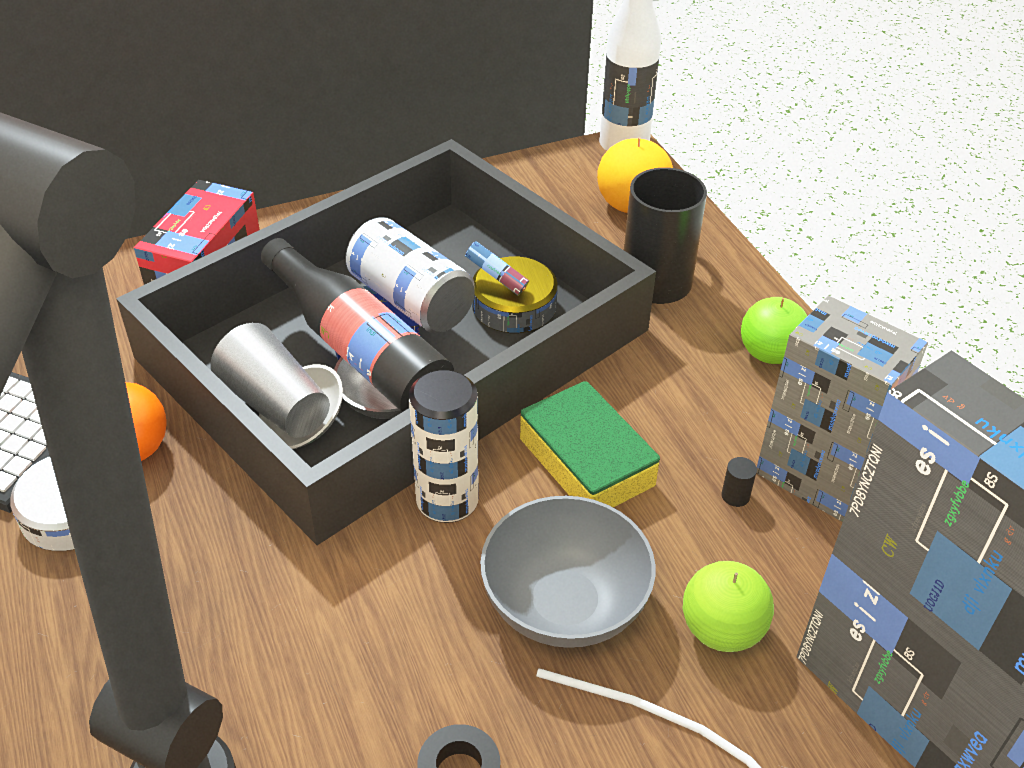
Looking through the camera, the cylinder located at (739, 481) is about 962 mm away.
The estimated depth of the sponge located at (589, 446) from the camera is 982 mm.
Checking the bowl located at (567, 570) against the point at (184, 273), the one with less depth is the bowl located at (567, 570).
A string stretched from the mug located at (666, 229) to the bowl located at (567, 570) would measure 362 mm.
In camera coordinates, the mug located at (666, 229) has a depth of 1106 mm.
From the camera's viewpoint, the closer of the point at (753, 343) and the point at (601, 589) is the point at (601, 589).
